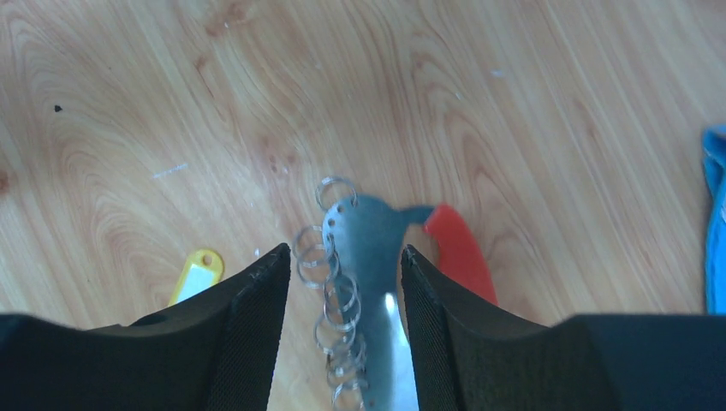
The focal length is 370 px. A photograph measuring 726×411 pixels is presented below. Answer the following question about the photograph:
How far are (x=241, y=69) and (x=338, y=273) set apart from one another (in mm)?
132

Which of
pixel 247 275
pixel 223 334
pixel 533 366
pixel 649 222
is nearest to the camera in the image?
pixel 533 366

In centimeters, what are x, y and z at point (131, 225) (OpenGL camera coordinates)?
(-13.7, -1.3, -21.9)

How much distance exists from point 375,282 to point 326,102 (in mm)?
109

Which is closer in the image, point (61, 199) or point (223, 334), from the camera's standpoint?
point (223, 334)

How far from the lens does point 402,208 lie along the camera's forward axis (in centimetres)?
21.5

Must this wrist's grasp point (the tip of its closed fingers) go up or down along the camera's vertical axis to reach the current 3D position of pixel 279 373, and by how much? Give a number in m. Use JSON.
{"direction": "down", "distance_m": 0.082}

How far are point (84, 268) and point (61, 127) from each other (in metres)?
0.09

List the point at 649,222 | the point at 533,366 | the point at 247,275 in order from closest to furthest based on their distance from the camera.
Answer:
the point at 533,366 < the point at 247,275 < the point at 649,222

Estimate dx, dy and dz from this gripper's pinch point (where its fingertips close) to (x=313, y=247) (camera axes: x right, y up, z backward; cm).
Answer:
(-2.1, -0.6, -6.8)

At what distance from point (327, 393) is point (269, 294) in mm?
139

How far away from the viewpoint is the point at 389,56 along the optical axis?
213mm

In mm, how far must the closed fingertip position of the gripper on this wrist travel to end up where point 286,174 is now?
85

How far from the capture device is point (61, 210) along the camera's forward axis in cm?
22.0

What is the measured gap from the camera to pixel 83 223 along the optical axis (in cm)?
22.0

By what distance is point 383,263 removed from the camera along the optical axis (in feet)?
0.71

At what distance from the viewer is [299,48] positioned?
214mm

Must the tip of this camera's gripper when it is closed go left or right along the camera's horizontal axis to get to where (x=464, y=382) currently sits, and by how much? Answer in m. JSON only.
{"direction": "right", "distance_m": 0.023}

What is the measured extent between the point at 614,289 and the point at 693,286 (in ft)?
0.15

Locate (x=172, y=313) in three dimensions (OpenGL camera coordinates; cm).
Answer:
(-4.0, -2.3, -7.8)

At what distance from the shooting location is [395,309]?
216 millimetres

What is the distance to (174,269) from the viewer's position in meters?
0.22

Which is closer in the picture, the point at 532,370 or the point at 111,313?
the point at 532,370

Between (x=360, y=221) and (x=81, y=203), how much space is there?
168 millimetres

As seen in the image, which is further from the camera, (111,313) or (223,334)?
(111,313)

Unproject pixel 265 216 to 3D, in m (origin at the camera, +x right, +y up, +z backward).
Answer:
(-0.055, -0.008, -0.217)

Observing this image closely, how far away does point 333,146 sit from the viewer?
215 millimetres
